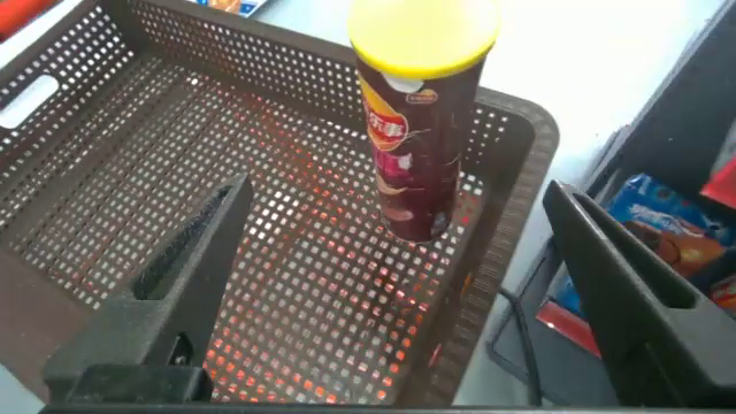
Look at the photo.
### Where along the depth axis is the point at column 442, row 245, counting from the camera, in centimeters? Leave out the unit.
32.6

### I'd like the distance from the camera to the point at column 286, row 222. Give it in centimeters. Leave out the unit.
35.2

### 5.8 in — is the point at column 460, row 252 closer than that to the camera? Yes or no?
No.

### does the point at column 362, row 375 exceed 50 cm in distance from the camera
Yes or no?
No.

